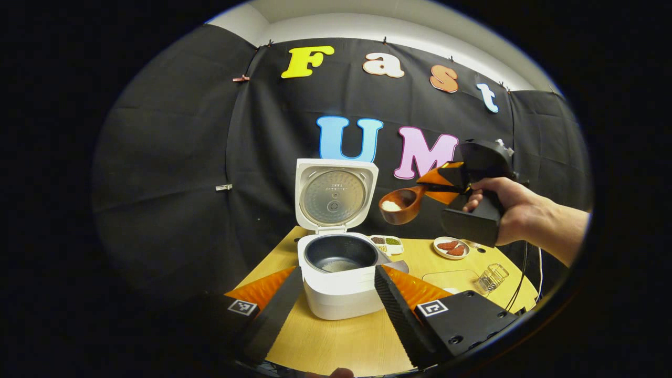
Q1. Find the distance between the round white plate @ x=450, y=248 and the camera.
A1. 64.7 centimetres

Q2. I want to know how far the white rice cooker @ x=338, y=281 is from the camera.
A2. 27.7 centimetres

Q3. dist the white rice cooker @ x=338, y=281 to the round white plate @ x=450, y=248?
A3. 67.2 centimetres

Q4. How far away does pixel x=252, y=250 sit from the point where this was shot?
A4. 88.3 centimetres

